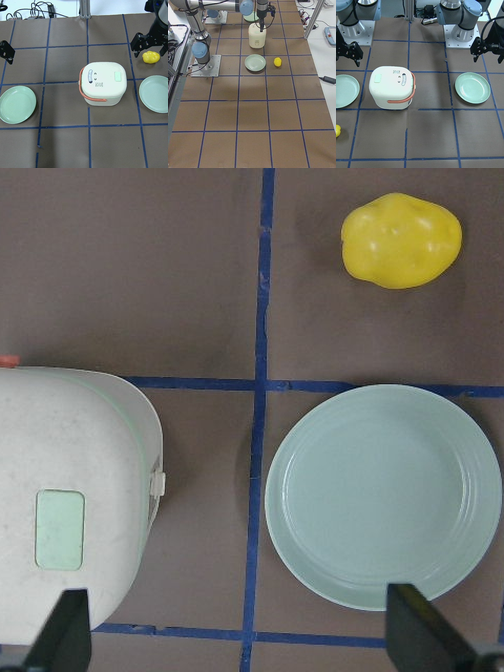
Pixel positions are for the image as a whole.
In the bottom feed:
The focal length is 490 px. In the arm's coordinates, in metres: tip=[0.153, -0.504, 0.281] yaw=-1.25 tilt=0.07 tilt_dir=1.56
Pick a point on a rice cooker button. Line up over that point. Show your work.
Rice cooker button: at (60, 530)
Spot straight below the gripper: (232, 461)
Offset right in the image ≈ -0.096 m
Offset up in the image ≈ -0.009 m
Image right, in the arm's axes = (cos(yaw), sin(yaw)) = (cos(-1.25), sin(-1.25)) = (0.315, -0.949)
Image up, in the arm's axes = (-sin(yaw), cos(yaw)) = (0.949, 0.315)
Move = offset right × image right + offset up × image up = -0.096 × (0.315, -0.949) + (-0.009) × (0.949, 0.315) = (-0.039, 0.088) m
New position = tip + move = (0.153, -0.504) + (-0.039, 0.088) = (0.114, -0.416) m
Length of the move = √((-0.039)² + 0.088²) = 0.096 m
Lined up before moving (within 0.02 m)? 0.096 ≥ 0.02, so no
